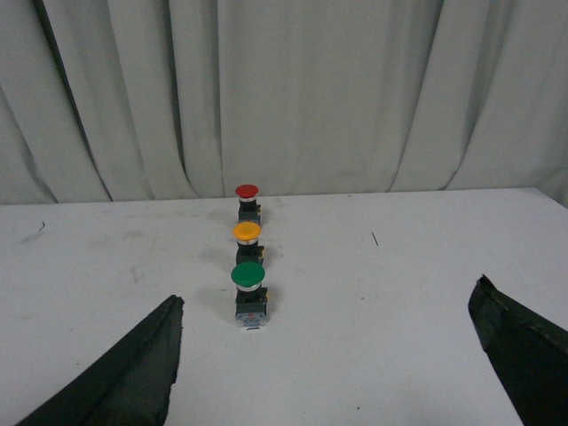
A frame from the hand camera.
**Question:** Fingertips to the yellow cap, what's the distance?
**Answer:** 37.7cm away.

